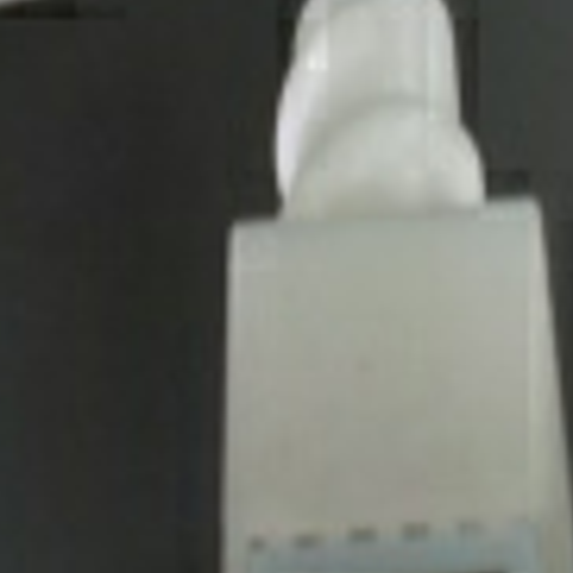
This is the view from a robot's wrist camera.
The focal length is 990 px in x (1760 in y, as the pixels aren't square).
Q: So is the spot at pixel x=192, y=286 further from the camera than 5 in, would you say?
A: Yes
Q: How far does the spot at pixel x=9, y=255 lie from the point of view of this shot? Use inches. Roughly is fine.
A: 8 in
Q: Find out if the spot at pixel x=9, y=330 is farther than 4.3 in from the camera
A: Yes
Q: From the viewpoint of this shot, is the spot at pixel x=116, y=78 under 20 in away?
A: Yes
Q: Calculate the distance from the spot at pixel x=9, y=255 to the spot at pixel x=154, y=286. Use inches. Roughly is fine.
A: 1 in
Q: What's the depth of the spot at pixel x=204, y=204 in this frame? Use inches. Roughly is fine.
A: 8 in
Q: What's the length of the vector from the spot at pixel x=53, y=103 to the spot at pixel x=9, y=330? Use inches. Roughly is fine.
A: 1 in
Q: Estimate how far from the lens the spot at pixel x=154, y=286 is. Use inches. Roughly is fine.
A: 8 in
